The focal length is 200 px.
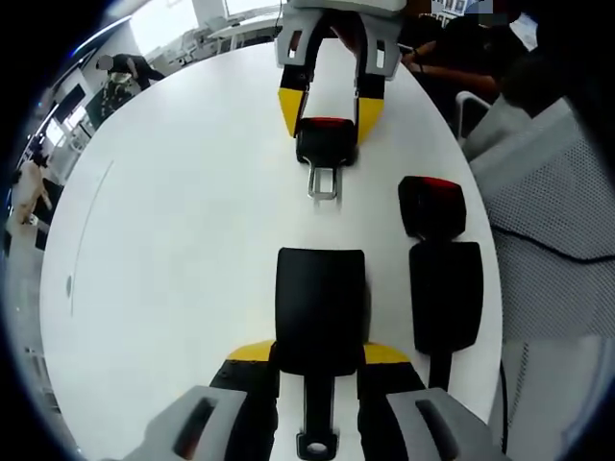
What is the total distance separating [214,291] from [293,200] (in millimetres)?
92

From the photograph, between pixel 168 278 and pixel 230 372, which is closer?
pixel 230 372

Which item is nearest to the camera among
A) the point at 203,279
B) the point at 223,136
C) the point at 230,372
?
the point at 230,372

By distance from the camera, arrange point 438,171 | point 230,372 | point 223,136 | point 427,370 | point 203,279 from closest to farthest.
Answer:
point 230,372
point 427,370
point 203,279
point 438,171
point 223,136

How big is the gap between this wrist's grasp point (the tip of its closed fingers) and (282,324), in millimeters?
33

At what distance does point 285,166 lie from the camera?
0.17m

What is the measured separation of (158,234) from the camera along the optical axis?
0.15 meters

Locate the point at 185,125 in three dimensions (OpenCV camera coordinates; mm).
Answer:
(-182, -166, 204)

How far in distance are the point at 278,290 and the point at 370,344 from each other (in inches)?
2.23

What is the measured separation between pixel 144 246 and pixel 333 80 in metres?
0.32

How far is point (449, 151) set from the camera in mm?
175

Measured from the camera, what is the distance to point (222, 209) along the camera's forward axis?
15.5 cm

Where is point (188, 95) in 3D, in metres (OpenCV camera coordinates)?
(-0.235, -0.274, 0.242)

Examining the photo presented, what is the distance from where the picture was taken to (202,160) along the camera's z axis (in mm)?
176

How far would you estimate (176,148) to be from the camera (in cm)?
18.8

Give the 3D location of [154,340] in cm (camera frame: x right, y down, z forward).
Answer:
(-14.1, 8.3, 12.0)

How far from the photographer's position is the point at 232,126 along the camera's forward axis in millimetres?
192

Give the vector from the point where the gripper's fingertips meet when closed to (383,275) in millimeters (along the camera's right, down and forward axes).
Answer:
(43, -37, 19)

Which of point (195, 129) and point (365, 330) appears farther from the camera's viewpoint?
point (195, 129)

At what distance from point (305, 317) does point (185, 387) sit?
0.13 meters

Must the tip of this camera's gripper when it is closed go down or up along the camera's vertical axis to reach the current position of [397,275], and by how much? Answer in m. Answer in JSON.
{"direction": "up", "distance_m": 0.037}

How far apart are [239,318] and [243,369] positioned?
2.39 inches

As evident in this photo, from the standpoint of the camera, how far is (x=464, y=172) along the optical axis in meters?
0.17

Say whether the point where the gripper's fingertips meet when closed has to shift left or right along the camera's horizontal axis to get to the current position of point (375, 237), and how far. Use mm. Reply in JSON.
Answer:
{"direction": "right", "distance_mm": 39}

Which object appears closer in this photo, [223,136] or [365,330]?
[365,330]

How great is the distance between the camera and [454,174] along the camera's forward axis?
0.537 feet

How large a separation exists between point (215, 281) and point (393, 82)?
0.35 meters
